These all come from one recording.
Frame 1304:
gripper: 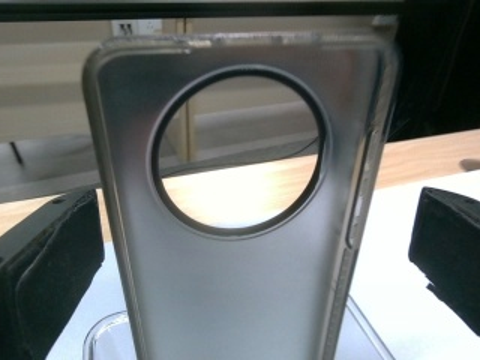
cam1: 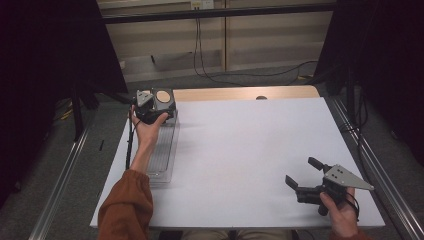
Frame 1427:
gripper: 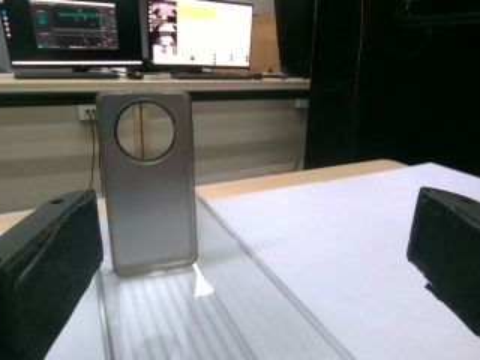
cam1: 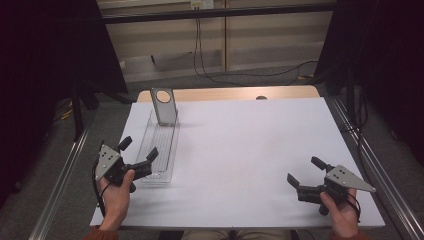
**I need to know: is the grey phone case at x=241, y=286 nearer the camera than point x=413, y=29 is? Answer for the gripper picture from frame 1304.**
Yes

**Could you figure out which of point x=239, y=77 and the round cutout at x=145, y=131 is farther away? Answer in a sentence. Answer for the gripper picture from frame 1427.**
For point x=239, y=77 versus the round cutout at x=145, y=131, the deeper object is point x=239, y=77.

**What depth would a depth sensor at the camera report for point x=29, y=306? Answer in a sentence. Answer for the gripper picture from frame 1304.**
Point x=29, y=306 lies at roughly 5.9 centimetres from the camera.

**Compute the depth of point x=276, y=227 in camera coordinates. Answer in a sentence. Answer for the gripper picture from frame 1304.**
The camera sees point x=276, y=227 at a depth of 10.5 centimetres.

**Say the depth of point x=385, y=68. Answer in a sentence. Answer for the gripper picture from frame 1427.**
The depth at point x=385, y=68 is 159.0 centimetres.

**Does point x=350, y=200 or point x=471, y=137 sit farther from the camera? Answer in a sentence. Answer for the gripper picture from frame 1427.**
Of point x=350, y=200 and point x=471, y=137, the one farther from the camera is point x=471, y=137.

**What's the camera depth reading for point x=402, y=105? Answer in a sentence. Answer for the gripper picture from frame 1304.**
Point x=402, y=105 lies at roughly 137.0 centimetres from the camera.

